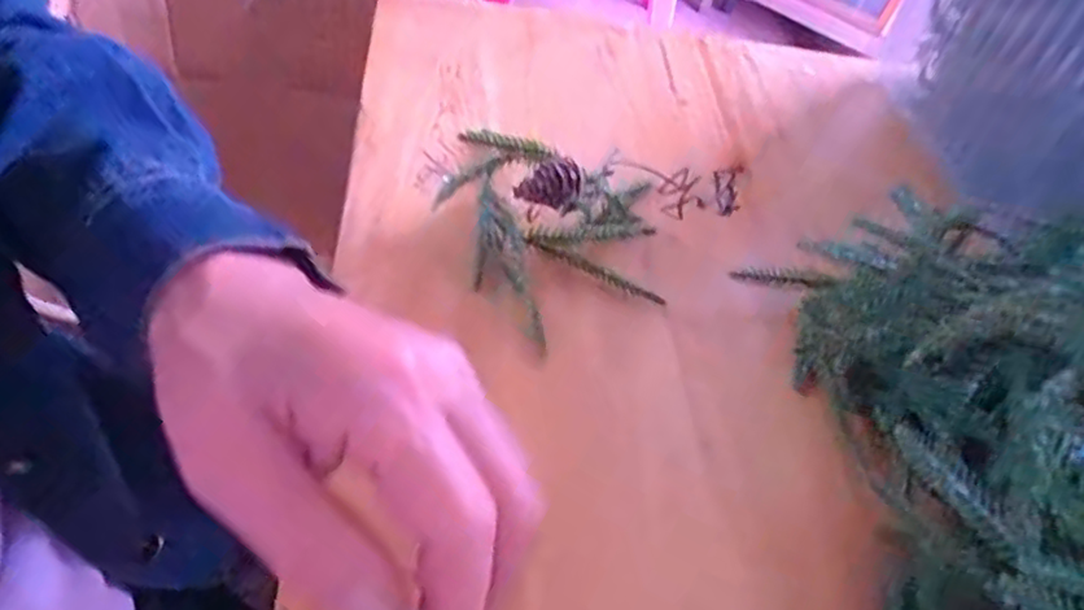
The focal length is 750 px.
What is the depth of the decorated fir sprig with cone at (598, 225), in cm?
39.2
